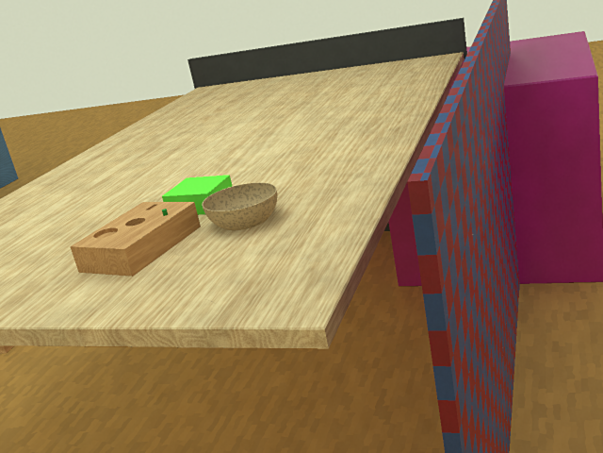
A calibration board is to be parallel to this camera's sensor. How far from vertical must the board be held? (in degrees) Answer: 22
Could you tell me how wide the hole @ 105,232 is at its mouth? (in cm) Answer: 3.9
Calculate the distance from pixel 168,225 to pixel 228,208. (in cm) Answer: 13.5
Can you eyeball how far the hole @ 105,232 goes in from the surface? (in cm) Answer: 0.7
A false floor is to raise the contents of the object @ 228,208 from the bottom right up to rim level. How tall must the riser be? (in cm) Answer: 4.2
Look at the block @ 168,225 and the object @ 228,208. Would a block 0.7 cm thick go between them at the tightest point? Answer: yes
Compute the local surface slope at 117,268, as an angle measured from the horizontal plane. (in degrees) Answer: 90
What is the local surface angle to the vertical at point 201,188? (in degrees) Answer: 90
